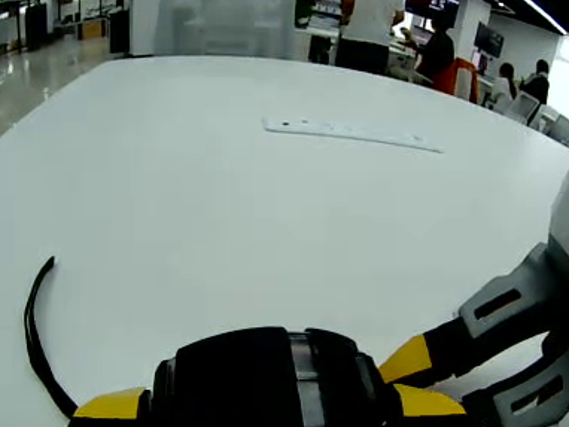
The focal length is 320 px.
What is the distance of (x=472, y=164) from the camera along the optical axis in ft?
1.44

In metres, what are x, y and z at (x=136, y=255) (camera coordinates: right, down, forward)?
(-0.110, 0.029, 0.216)

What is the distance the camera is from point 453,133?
54.8 centimetres

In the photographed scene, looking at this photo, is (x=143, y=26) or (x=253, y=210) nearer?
(x=253, y=210)

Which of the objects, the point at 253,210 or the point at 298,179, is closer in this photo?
the point at 253,210

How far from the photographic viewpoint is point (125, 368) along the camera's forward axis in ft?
0.48

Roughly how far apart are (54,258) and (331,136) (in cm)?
35.8

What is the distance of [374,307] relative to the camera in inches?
8.02

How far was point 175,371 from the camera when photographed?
3.34 inches

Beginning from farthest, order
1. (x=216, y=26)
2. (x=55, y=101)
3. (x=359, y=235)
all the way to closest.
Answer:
(x=216, y=26) → (x=55, y=101) → (x=359, y=235)

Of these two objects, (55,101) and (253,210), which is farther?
(55,101)

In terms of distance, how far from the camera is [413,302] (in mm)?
210

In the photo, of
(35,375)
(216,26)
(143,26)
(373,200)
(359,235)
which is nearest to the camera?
(35,375)

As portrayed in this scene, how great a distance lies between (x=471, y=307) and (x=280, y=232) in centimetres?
15.5

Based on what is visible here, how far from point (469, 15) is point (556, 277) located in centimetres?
685.3

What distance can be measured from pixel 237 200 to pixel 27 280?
19.4cm

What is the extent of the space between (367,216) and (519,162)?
475 millimetres

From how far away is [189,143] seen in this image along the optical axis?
362mm

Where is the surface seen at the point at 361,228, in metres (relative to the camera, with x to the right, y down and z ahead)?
(0.067, 0.013, 0.270)

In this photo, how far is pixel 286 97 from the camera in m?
0.54

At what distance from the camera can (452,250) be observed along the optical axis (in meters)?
0.26

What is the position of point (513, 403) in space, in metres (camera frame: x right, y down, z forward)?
(0.104, 0.084, 0.096)

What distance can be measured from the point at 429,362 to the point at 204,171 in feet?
0.86
